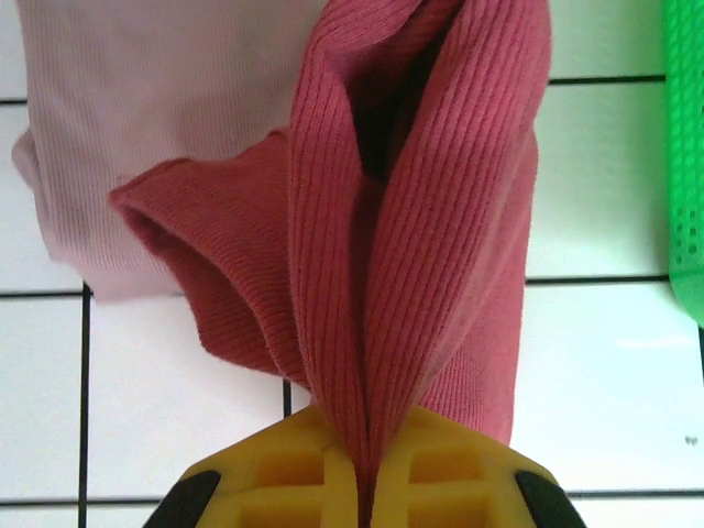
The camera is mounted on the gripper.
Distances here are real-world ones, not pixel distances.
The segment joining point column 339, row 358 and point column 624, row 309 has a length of 0.188 meters.
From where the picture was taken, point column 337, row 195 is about 0.078 meters away.
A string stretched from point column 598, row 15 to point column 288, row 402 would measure 0.248 meters.
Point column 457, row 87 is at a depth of 0.075 meters.
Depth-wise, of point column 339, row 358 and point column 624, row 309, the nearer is point column 339, row 358.
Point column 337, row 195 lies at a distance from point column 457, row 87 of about 0.028 meters.
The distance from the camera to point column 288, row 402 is 0.208 meters.
